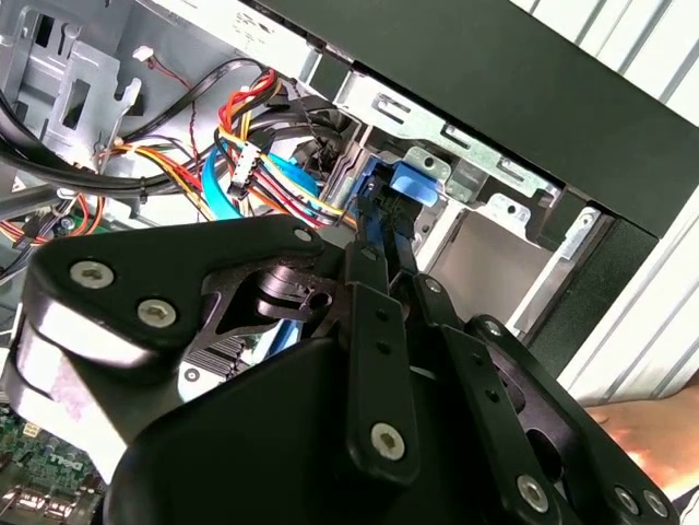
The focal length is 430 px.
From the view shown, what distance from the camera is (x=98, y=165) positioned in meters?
0.241

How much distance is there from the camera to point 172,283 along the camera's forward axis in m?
0.076

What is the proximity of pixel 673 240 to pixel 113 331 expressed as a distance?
1.310ft

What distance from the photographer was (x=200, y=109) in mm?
283

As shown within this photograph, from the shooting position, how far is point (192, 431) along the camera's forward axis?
61 mm

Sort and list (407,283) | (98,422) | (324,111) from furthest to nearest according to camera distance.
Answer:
(324,111)
(407,283)
(98,422)

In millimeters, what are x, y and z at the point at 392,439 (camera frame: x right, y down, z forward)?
(7, 27, 66)

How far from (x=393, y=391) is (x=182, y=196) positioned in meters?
0.266

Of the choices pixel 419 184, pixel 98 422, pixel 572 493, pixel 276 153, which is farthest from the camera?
pixel 276 153

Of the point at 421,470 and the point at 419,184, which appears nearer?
the point at 421,470

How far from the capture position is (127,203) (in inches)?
11.77

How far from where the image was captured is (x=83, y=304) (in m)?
0.064

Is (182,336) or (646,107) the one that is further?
(646,107)

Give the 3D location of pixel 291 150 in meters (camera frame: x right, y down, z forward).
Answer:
(-0.038, -0.074, 0.290)

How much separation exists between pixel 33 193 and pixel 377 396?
26.1 centimetres

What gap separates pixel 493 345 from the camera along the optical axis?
0.114 meters

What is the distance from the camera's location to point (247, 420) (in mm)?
66

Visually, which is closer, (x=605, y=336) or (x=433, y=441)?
(x=433, y=441)

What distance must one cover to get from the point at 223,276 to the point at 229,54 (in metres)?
0.234

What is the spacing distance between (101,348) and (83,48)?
0.222 metres

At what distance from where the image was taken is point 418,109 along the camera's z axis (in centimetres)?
13.6

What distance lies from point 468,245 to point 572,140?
0.142 meters

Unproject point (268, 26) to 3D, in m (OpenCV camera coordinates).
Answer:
(-0.023, -0.069, 0.126)
